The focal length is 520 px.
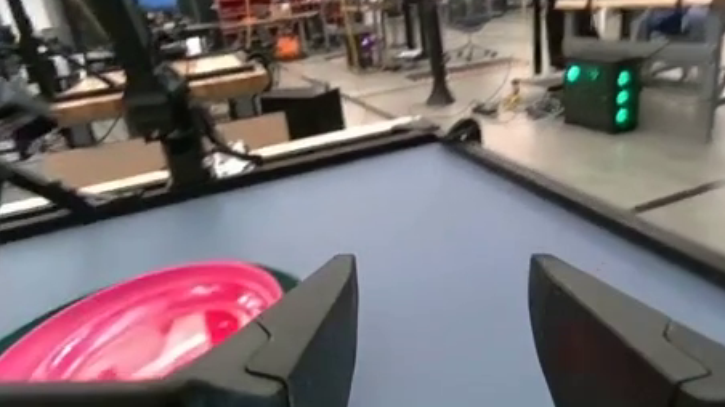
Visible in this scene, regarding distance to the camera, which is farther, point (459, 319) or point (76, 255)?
point (76, 255)

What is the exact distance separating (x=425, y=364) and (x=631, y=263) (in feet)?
0.67

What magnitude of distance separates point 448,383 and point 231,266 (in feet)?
0.60

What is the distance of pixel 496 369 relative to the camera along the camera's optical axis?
336 millimetres

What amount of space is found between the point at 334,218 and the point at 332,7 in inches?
177.53

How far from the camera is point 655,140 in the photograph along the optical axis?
2.94m

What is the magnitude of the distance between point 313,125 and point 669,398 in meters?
2.45

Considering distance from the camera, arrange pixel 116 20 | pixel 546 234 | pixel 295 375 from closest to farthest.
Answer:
1. pixel 295 375
2. pixel 546 234
3. pixel 116 20

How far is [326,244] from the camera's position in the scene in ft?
1.79

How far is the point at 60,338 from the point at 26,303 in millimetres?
189

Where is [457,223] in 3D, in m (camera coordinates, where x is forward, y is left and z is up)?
(0.542, -0.102, -0.021)

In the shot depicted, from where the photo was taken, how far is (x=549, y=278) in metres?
0.09

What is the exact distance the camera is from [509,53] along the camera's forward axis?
469.6 centimetres

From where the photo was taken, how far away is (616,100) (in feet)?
10.41

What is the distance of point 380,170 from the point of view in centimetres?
73.9

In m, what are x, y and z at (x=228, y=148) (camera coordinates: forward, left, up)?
(0.773, 0.195, 0.081)

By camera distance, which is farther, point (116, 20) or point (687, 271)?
point (116, 20)

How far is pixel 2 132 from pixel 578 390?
37.8 centimetres

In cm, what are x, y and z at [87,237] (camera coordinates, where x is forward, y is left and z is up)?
(66.2, 34.1, -4.3)

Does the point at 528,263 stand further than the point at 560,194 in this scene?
No

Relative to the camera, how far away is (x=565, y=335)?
0.279ft

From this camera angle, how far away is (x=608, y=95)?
319.1 cm

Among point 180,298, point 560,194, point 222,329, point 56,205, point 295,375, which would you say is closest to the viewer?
point 295,375
